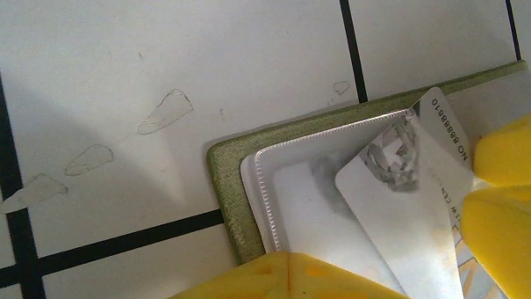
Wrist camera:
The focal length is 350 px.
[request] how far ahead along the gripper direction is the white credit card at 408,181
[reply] Close to 2.6 cm.
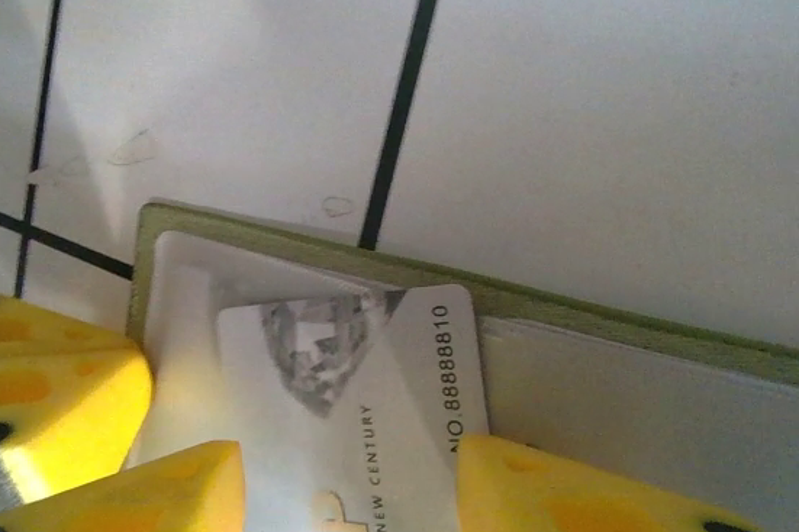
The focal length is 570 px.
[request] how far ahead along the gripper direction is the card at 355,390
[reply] Close to 1.6 cm.
